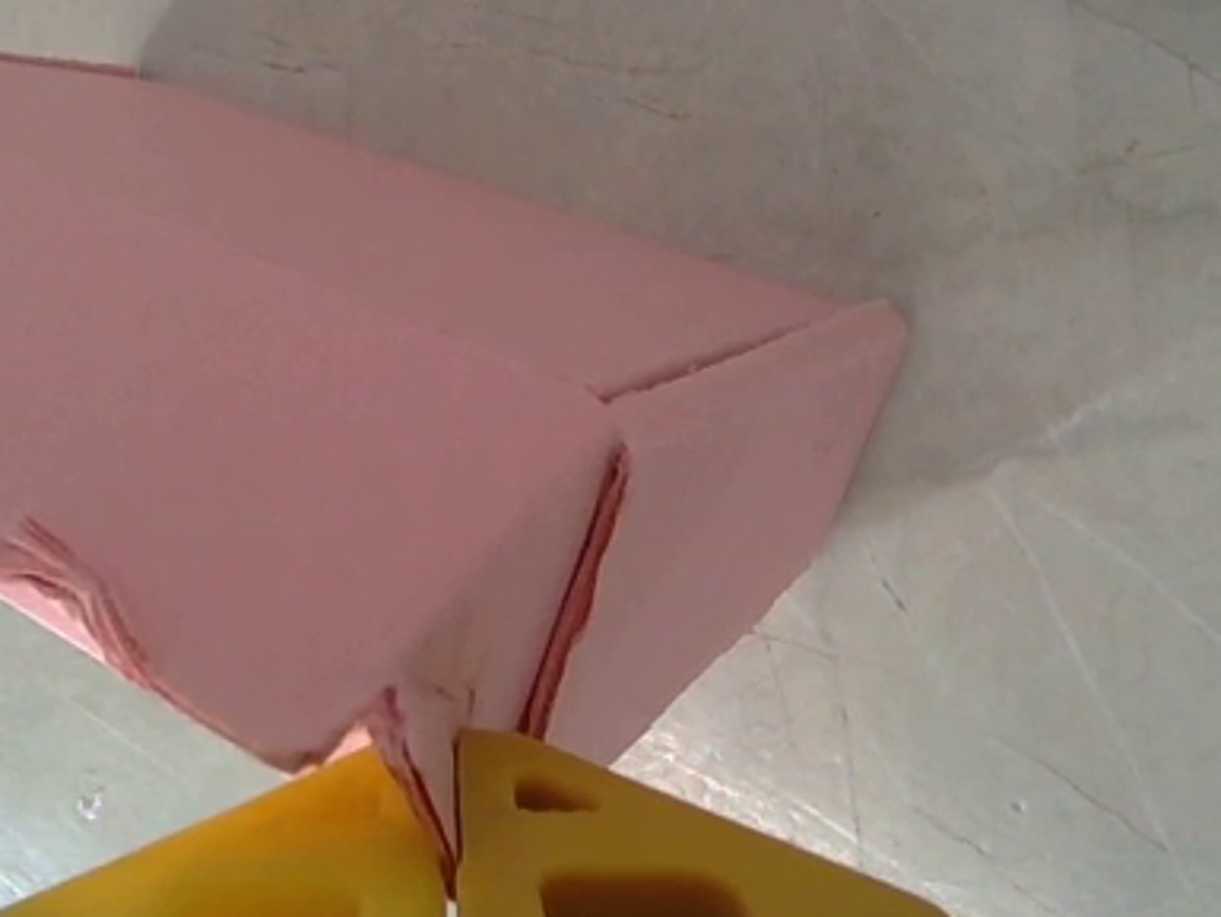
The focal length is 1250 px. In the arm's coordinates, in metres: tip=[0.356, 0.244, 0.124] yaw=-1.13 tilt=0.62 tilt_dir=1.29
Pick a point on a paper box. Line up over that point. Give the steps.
Paper box: pixel (340, 436)
Spot straight below the gripper: (603, 679)
Error right in the image ≈ -0.010 m
Error up in the image ≈ 0.027 m
Image right, in the arm's axes = (cos(yaw), sin(yaw)) = (cos(-1.13), sin(-1.13)) = (0.427, -0.904)
Image up, in the arm's axes = (-sin(yaw), cos(yaw)) = (0.904, 0.427)
Move = error right · image right + error up · image up = -0.010 · (0.427, -0.904) + 0.027 · (0.904, 0.427) = (0.020, 0.021) m
Goal = tip + move = (0.356, 0.244) + (0.020, 0.021) = (0.376, 0.265) m
Distance to move = √(0.020² + 0.021²) = 0.029 m
Already lined up (within 0.02 m)? 0.029 ≥ 0.02, so no
